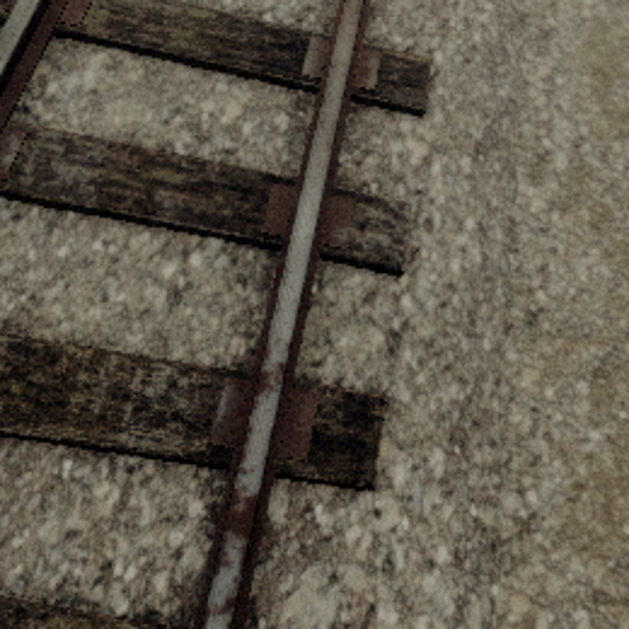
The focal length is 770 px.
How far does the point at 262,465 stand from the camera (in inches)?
114

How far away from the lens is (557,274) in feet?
12.6

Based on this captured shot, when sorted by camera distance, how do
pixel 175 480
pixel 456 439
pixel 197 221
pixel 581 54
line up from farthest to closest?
pixel 581 54
pixel 197 221
pixel 456 439
pixel 175 480

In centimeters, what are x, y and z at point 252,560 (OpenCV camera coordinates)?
(-21, 88, 292)

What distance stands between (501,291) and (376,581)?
151 cm

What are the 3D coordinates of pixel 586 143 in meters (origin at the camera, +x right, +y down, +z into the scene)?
(1.56, -0.98, 4.24)

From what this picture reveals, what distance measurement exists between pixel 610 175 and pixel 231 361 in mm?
2372

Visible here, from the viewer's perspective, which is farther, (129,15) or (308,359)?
(129,15)

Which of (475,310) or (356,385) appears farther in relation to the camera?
(475,310)

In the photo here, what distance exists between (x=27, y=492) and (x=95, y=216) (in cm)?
123

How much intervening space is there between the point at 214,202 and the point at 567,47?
8.25ft

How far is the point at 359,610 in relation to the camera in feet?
9.66

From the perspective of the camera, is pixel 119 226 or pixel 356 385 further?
pixel 119 226

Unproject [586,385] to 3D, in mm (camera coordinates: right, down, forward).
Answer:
(1294, 328, 3586)

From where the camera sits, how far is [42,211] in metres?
3.56

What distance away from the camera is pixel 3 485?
9.95 ft

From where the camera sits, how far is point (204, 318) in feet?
11.2

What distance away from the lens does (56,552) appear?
295 centimetres

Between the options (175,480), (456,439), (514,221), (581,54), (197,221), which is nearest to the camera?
(175,480)

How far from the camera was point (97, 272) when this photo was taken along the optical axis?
3.45 metres

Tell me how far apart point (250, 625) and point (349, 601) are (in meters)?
0.37

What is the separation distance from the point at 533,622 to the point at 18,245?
8.75ft

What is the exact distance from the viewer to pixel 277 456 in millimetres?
3091
